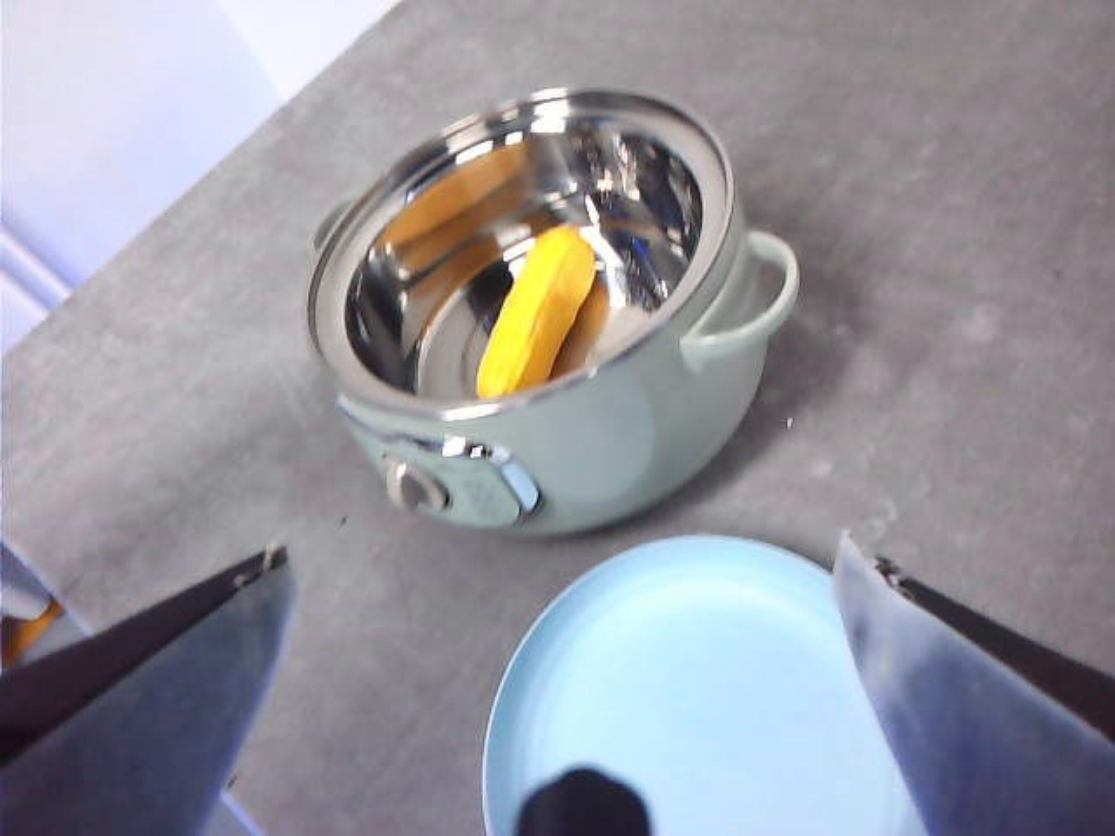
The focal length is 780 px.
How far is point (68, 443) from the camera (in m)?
0.651
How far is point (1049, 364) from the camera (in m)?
0.421
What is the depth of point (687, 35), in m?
0.716
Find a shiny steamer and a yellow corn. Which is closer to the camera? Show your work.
Shiny steamer: at (575, 444), depth: about 36.6 cm
Yellow corn: at (535, 314), depth: about 44.7 cm
Depths: 36.6 < 44.7
Answer: shiny steamer
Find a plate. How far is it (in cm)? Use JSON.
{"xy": [699, 695], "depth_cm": 37.6}
